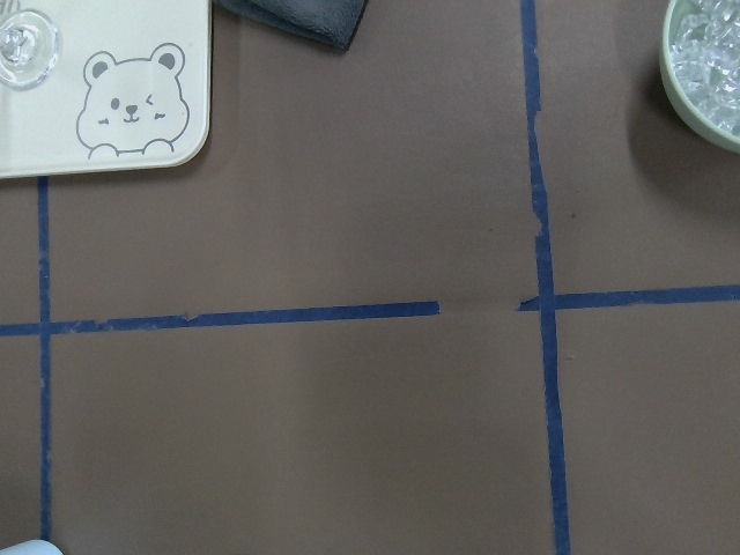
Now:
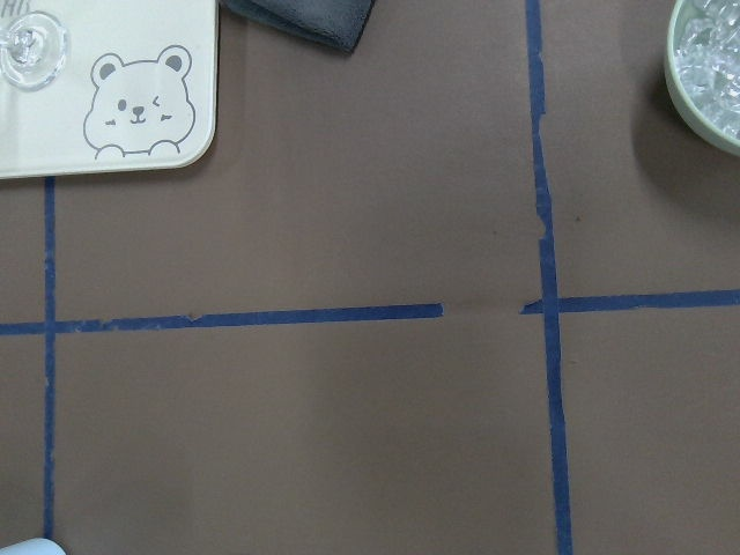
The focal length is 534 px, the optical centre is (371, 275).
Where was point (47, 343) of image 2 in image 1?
[43, 345]
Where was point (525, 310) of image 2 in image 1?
[522, 307]
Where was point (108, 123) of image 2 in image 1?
[101, 122]
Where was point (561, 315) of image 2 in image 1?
[557, 311]
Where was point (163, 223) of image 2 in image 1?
[158, 223]
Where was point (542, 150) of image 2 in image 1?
[538, 147]
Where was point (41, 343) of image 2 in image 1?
[36, 345]
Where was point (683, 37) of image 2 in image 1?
[679, 33]
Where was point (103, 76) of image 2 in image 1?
[96, 75]
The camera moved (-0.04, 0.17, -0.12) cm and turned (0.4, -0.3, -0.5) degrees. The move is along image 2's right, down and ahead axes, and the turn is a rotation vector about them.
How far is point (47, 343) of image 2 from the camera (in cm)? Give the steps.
In image 1: (43, 345)
Lens distortion: small
With the camera's turn undone = (43, 345) rotated by (-0.4, 0.3, 0.5) degrees = (46, 346)
Parallax in y = 346 - 343 = 3 px, too small to triangulate
Estimated depth: about 44.4 cm
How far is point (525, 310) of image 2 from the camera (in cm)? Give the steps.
In image 1: (522, 307)
Lens distortion: small
With the camera's turn undone = (522, 307) rotated by (-0.4, 0.3, 0.5) degrees = (525, 312)
Parallax in y = 312 - 310 = 2 px, too small to triangulate
Estimated depth: about 36.5 cm
